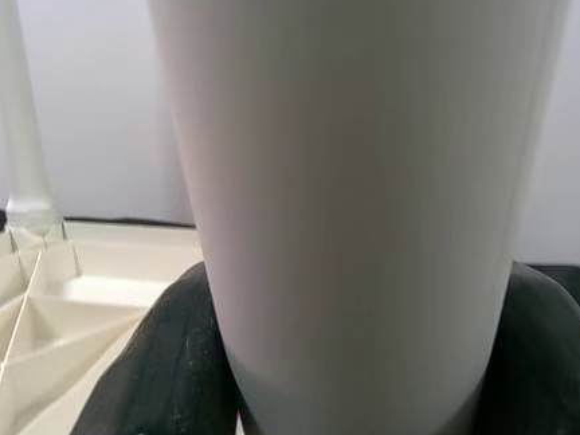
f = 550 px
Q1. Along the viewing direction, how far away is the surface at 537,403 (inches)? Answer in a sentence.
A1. Looking through the camera, the surface at 537,403 is about 2.3 inches away.

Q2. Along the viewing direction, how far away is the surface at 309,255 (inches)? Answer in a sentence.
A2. Looking through the camera, the surface at 309,255 is about 2.1 inches away.

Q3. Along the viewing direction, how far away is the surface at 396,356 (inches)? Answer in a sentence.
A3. Looking through the camera, the surface at 396,356 is about 2.2 inches away.

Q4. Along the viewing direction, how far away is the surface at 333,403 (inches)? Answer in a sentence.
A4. Looking through the camera, the surface at 333,403 is about 2.3 inches away.

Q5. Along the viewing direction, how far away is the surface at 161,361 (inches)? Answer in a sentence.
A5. Looking through the camera, the surface at 161,361 is about 2.4 inches away.

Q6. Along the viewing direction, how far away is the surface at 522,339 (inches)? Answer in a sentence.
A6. Looking through the camera, the surface at 522,339 is about 2.5 inches away.

